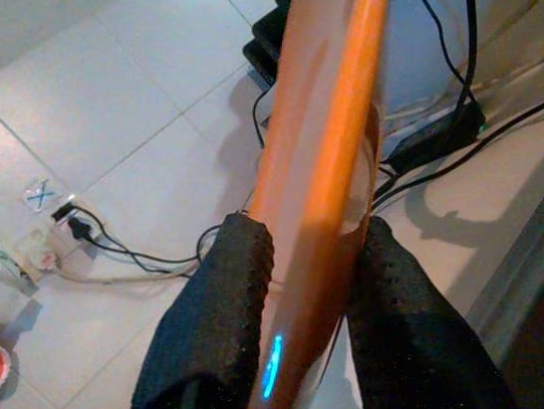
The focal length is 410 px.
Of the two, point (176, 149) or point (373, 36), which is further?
point (176, 149)

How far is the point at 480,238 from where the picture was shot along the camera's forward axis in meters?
0.332

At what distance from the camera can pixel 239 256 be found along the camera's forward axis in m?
0.076

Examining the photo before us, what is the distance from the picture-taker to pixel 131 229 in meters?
0.820

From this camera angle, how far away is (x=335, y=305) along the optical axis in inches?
3.04

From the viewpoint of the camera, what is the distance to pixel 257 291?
2.78 inches

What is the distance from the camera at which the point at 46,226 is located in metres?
0.770

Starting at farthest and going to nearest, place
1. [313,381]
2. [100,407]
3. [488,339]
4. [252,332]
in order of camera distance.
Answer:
[100,407]
[488,339]
[313,381]
[252,332]

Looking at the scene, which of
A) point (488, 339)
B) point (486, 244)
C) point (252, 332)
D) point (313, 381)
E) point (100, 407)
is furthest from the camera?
point (100, 407)

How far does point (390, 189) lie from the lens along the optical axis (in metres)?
0.556

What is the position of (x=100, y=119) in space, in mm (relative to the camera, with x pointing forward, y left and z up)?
(823, 352, 176)

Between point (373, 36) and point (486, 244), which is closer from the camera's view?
point (373, 36)

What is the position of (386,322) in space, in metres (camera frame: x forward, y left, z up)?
(0.069, -0.020, -0.020)

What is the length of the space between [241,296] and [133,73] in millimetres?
889

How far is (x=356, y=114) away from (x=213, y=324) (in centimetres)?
4.3

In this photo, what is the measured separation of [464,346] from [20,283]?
2.769 feet

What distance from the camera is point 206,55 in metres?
0.906

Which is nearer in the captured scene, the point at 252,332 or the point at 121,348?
the point at 252,332

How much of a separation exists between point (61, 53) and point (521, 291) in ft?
2.918

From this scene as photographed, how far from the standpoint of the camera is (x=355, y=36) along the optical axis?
0.241 feet

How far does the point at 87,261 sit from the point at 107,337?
0.504 feet

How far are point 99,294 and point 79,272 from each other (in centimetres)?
5.8

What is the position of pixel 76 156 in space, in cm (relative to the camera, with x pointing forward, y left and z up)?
(80.2, 39.0, 9.7)
